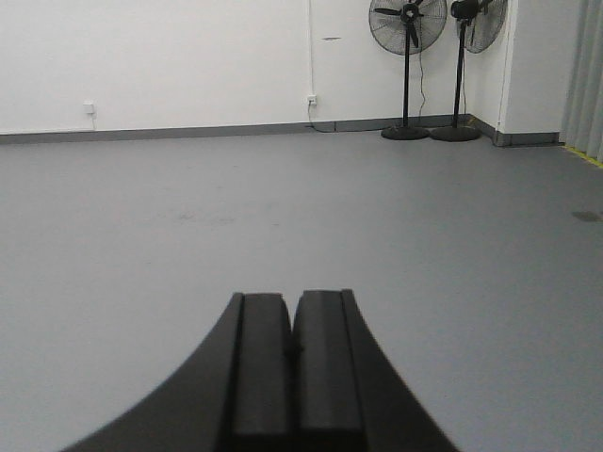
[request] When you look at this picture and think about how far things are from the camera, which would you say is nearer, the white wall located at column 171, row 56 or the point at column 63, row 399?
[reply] The point at column 63, row 399 is closest.
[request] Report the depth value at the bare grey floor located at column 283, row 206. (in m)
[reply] About 2.607 m from the camera.
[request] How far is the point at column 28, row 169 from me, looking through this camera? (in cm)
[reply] The depth is 364.3 cm.
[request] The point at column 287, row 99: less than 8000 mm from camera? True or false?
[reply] true
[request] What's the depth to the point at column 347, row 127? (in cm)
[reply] The point at column 347, row 127 sits about 420.2 cm away.
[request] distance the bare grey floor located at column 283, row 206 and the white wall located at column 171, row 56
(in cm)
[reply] Somewhere around 222.8 cm.
